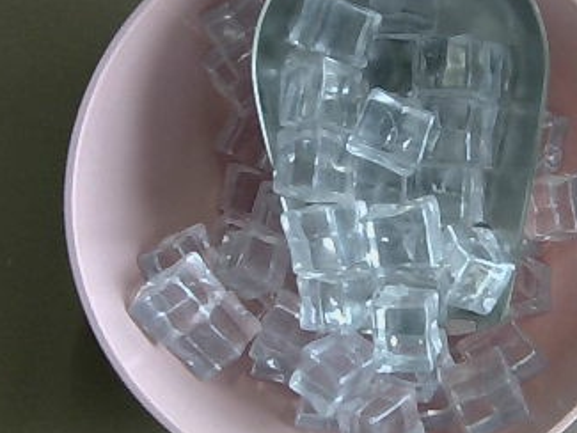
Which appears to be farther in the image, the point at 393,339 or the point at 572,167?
the point at 572,167

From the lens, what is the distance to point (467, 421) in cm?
28.6

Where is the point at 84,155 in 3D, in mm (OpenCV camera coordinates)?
(-66, -20, 275)

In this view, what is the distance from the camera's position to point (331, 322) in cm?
28.0

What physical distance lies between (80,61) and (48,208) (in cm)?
6.6

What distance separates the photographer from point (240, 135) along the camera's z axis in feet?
1.11

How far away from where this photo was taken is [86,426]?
362mm

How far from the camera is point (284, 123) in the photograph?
283mm

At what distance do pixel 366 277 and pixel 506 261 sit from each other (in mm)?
48

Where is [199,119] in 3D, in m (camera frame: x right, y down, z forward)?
(-0.035, -0.039, 0.336)

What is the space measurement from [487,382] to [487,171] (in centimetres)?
7.5

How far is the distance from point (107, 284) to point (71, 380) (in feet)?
0.32

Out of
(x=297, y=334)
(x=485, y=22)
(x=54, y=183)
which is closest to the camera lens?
(x=485, y=22)

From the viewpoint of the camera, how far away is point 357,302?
278 mm

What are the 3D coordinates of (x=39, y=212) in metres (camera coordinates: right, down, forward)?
(-0.106, -0.002, 0.369)

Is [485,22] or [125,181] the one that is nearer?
[485,22]

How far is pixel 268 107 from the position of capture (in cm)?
28.2

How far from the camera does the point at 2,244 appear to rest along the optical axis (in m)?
0.37

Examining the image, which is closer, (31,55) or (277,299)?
(277,299)

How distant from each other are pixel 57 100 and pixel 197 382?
0.482 ft

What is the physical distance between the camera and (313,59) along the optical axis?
0.28 metres

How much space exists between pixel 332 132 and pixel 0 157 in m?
0.17

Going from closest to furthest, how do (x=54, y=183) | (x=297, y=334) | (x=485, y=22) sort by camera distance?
(x=485, y=22), (x=297, y=334), (x=54, y=183)
